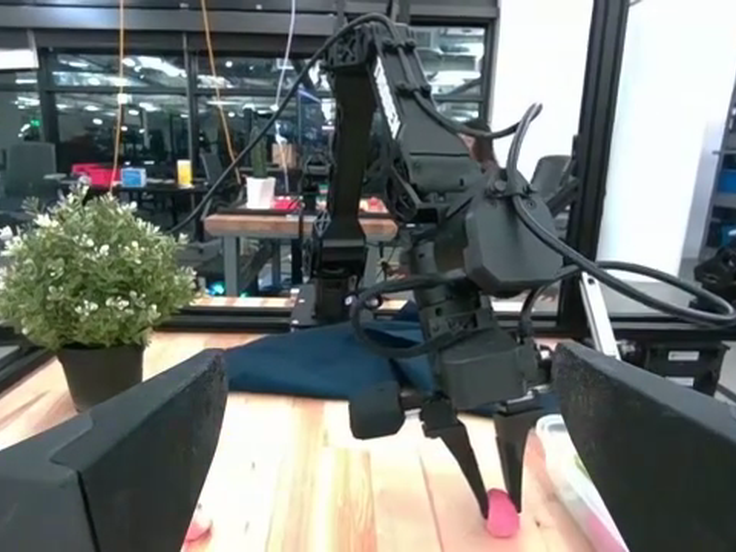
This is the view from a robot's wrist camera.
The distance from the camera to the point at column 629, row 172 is 415.7 cm.
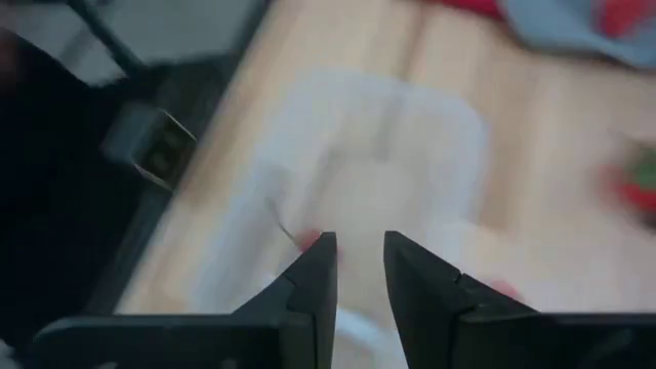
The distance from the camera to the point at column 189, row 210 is 25.0 cm.
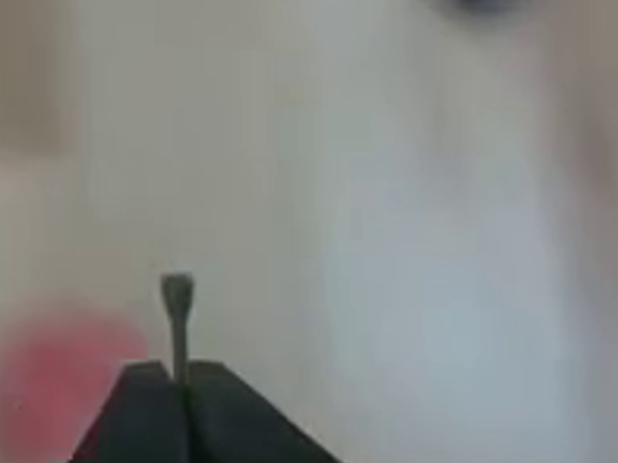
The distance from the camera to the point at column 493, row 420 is 18.9 cm.
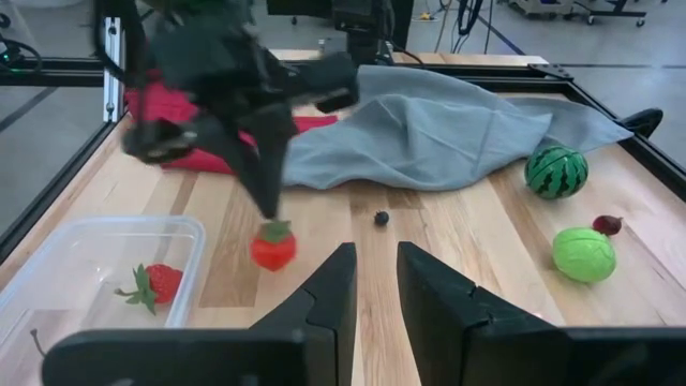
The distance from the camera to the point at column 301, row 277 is 31.5 cm.
